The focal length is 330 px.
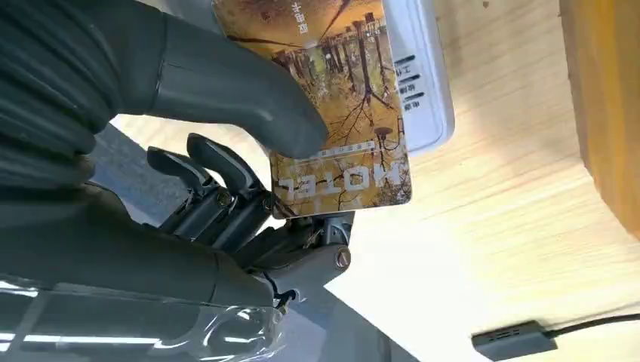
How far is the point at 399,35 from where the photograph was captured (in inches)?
3.96

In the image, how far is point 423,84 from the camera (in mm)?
110
